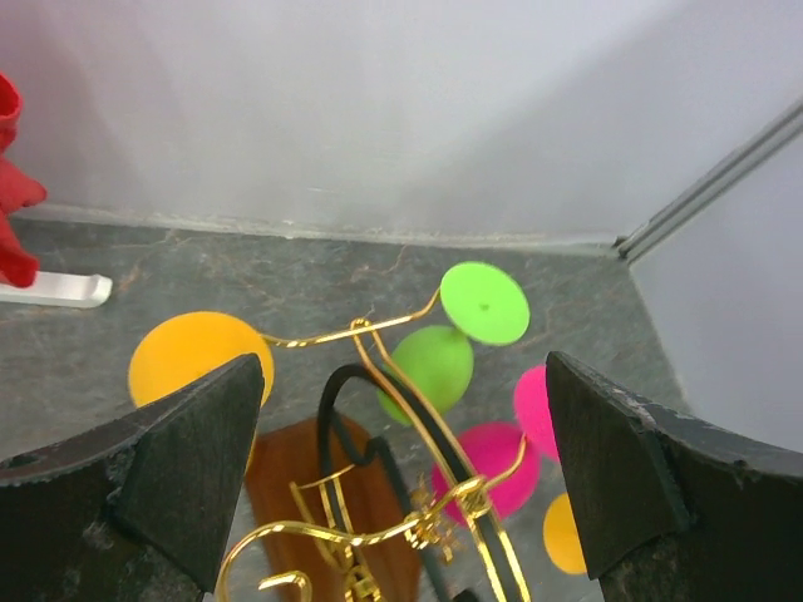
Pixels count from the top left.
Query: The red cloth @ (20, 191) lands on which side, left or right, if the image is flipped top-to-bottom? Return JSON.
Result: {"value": "left"}
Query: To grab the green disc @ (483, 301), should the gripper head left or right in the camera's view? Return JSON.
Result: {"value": "right"}
